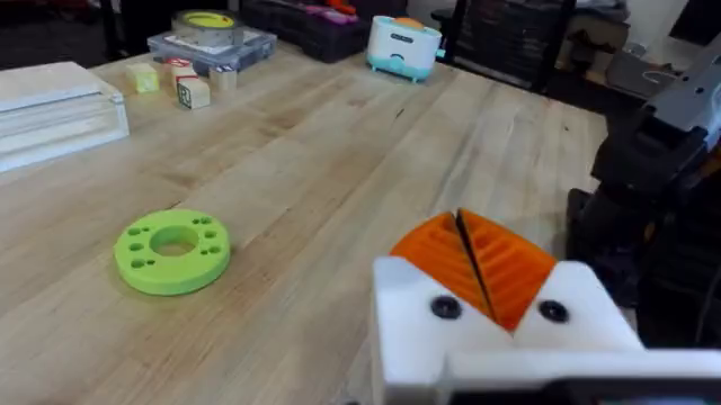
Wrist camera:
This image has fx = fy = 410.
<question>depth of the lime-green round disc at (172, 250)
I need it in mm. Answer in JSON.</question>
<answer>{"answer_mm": 356}</answer>
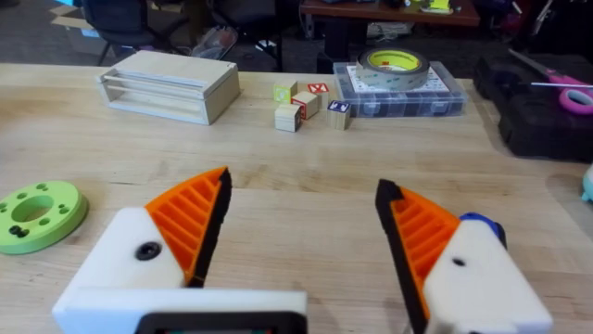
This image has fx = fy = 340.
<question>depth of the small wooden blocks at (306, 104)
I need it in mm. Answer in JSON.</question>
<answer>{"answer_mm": 500}</answer>
